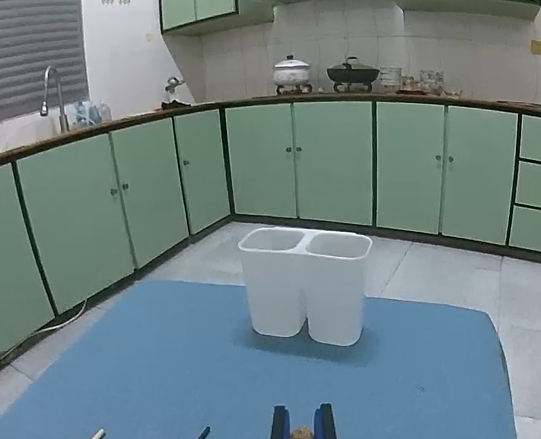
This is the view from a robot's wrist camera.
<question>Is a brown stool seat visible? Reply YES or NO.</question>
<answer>NO</answer>
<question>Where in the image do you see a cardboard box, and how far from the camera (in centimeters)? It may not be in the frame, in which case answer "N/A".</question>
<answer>N/A</answer>
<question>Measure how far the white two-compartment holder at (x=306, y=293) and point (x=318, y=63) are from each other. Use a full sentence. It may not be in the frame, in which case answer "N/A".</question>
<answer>The white two-compartment holder at (x=306, y=293) and point (x=318, y=63) sit about 244 cm from each other.</answer>
